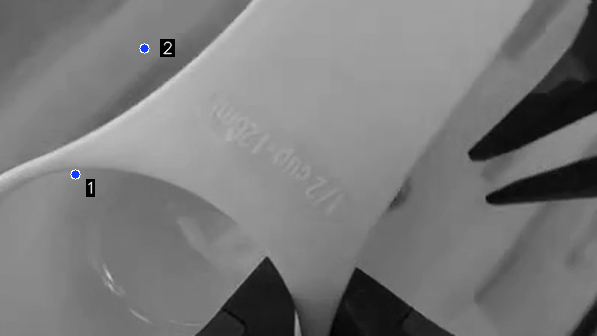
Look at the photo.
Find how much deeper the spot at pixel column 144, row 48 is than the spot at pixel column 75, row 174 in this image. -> 12.1 cm
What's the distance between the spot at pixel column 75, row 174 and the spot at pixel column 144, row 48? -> 13.5 cm
